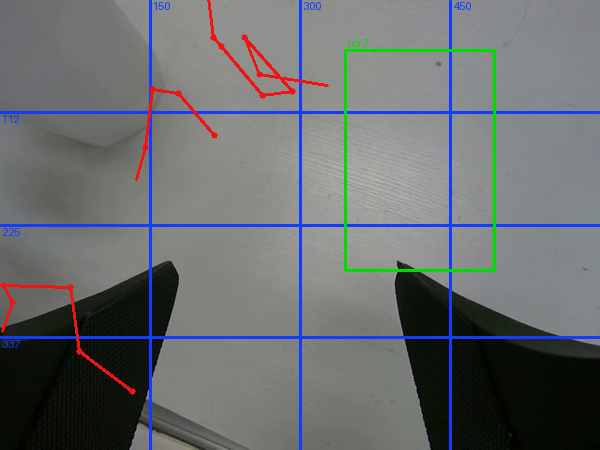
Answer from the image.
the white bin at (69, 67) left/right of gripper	left
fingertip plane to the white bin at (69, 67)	9.8 inches
